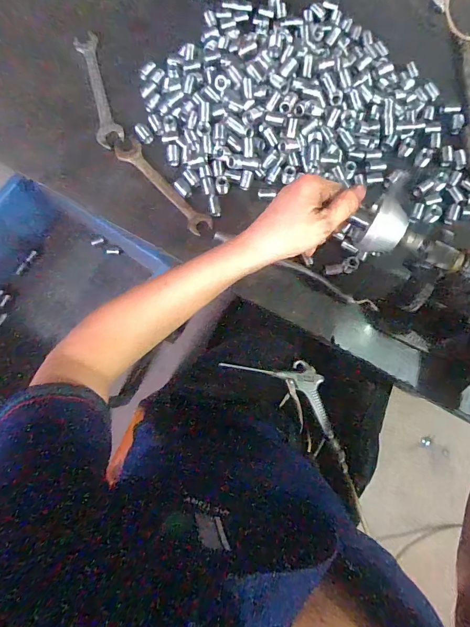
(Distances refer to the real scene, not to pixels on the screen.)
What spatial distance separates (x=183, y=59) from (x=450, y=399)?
0.607 meters

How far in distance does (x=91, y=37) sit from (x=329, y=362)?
615mm

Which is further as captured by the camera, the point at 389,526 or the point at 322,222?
the point at 389,526

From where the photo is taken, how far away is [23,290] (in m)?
0.710

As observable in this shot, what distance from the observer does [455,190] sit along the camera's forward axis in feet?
1.688

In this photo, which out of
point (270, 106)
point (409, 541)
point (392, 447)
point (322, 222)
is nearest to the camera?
point (322, 222)

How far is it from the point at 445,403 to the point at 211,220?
408mm

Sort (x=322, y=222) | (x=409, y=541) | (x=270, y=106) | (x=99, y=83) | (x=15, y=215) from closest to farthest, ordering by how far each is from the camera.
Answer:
(x=322, y=222) < (x=270, y=106) < (x=99, y=83) < (x=15, y=215) < (x=409, y=541)

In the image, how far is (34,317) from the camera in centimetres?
74.8

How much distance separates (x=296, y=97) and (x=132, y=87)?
244mm

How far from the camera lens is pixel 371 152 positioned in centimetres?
52.0

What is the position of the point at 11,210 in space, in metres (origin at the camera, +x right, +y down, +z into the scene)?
(-0.389, -0.178, 0.625)

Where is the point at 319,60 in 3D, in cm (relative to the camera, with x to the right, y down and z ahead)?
(11.2, -33.4, 47.5)

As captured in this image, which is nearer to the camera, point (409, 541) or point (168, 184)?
point (168, 184)

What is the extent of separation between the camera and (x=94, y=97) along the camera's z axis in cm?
52.0

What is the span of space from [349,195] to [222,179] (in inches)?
8.89

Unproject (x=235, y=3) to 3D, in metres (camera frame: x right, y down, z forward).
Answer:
(0.001, -0.473, 0.548)

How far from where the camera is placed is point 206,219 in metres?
0.498

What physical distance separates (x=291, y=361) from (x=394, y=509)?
71.7cm

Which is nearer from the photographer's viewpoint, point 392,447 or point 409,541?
point 409,541

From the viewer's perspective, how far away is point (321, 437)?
560 millimetres

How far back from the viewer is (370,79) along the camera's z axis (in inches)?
20.16

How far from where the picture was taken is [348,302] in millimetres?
488
